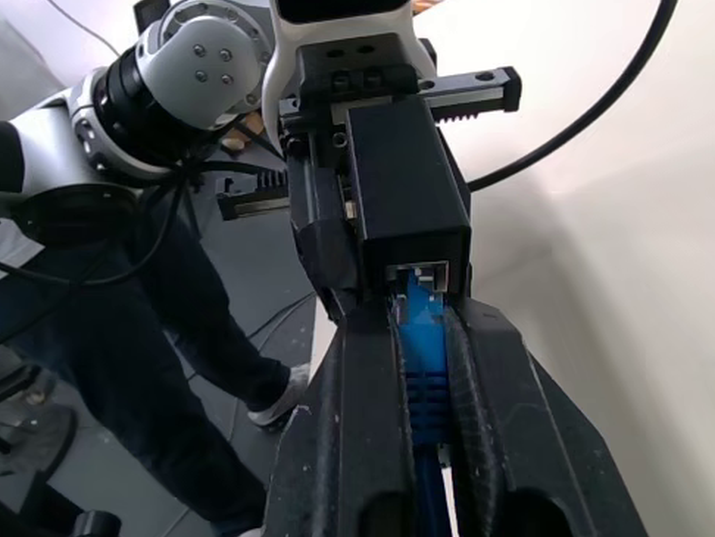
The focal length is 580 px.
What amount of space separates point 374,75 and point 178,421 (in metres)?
0.798

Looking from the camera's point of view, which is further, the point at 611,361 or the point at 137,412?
the point at 137,412

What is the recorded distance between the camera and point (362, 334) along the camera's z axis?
0.248 feet

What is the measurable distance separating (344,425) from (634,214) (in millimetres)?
235

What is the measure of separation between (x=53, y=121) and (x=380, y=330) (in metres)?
0.285

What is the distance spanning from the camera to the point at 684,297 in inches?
8.56

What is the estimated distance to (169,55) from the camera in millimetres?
256

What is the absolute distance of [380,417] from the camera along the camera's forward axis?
0.212 feet

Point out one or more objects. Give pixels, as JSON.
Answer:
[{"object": "blue Ethernet cable", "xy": [420, 336]}]

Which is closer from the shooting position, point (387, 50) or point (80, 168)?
point (387, 50)

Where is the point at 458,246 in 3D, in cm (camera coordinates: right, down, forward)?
(1.7, -0.4, 9.7)

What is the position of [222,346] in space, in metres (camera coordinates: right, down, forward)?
(-0.235, 0.136, 1.016)

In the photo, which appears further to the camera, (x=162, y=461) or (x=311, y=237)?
(x=162, y=461)

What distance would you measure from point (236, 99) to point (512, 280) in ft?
0.505

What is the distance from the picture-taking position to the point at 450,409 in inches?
3.19

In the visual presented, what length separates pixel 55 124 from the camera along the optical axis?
0.296m

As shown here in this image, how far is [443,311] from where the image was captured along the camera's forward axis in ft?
0.305

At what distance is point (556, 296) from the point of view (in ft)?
0.816
